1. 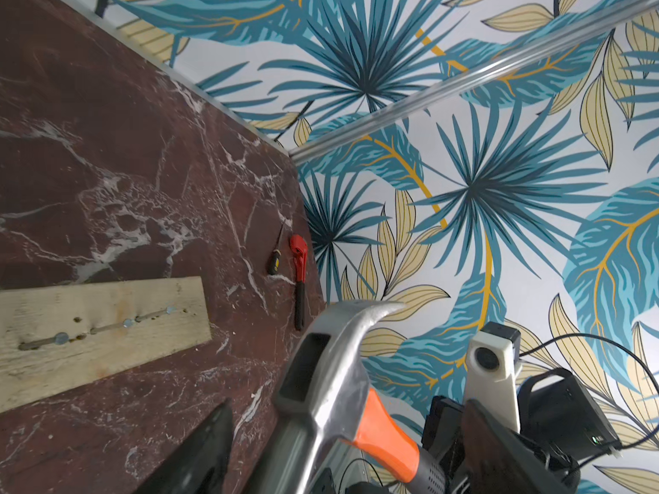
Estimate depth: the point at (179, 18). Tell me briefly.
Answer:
Roughly 17.9 in from the viewpoint.
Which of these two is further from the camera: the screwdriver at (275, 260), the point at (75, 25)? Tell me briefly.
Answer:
The screwdriver at (275, 260) is deeper.
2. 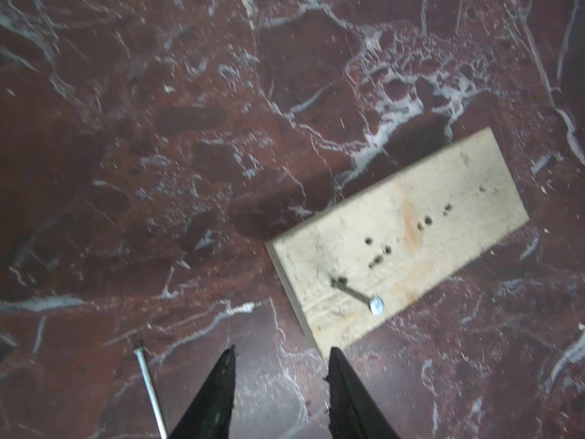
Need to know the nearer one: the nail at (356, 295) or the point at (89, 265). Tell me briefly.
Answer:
The nail at (356, 295) is in front.
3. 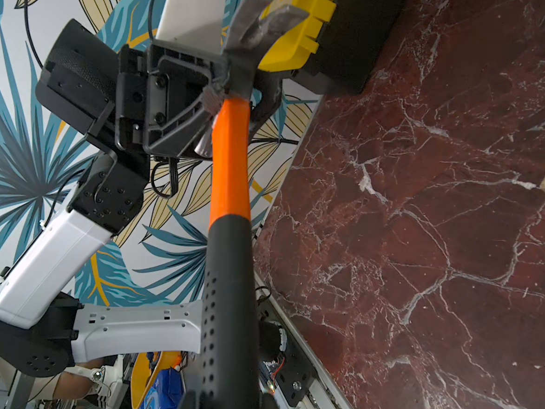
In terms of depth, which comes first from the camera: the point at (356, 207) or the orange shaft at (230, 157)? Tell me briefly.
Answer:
The nearer one is the orange shaft at (230, 157).
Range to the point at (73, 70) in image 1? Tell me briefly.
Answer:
The camera is 14.0 in from the point at (73, 70) in image 1.
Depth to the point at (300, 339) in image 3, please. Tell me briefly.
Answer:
Approximately 20.5 in.
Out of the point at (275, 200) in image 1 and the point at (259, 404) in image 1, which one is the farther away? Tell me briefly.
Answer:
Farther: the point at (275, 200) in image 1
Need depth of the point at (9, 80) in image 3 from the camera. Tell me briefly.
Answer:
The point at (9, 80) in image 3 sits about 20.3 in away.
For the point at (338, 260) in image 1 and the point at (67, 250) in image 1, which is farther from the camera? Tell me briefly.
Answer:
The point at (338, 260) in image 1 is further away.
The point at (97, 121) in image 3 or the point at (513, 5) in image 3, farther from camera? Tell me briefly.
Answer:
The point at (513, 5) in image 3, by depth.
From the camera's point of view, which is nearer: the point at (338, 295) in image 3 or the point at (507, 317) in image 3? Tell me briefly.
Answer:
The closer one is the point at (507, 317) in image 3.
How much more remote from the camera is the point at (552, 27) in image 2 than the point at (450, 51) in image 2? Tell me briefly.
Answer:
Just about 1.6 in.
